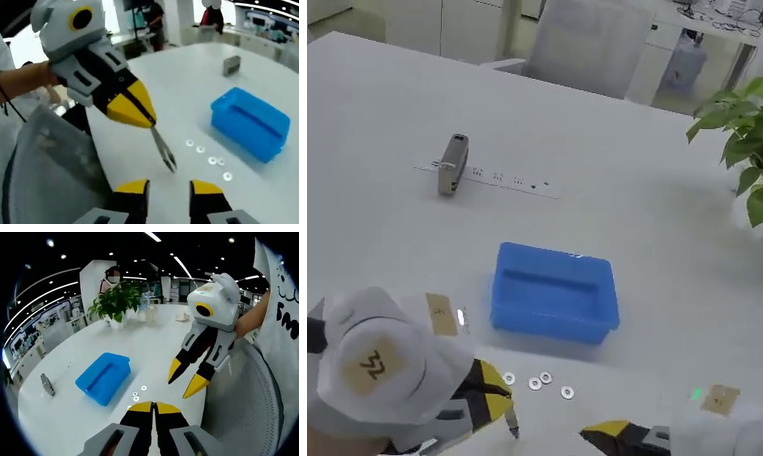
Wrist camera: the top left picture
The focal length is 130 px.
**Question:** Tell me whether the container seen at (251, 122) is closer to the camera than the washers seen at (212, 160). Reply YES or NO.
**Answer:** NO

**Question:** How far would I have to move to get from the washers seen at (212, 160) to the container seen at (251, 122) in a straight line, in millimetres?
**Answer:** About 148 millimetres

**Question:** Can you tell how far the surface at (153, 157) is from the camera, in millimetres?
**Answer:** About 242 millimetres

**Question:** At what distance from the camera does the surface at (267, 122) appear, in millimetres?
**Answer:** About 220 millimetres

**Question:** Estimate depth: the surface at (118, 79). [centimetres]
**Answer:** About 14 centimetres

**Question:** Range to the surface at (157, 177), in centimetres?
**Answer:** About 21 centimetres

